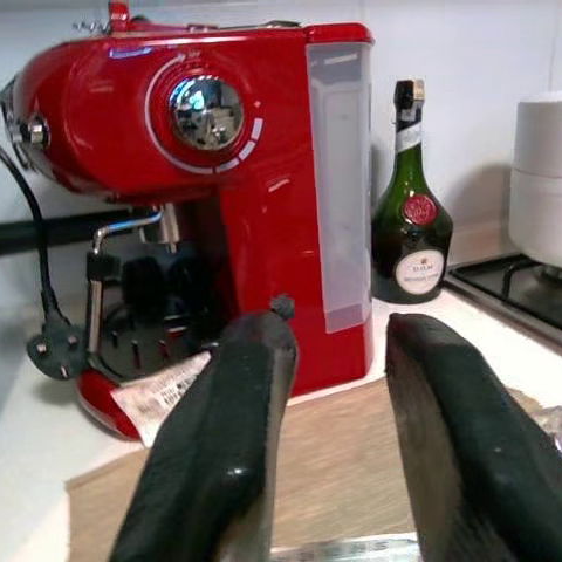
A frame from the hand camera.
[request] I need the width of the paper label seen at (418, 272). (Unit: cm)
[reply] ~5.6cm
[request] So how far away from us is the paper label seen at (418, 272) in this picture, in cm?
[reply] ~52.9cm
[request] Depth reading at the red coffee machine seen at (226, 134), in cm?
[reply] ~30.7cm
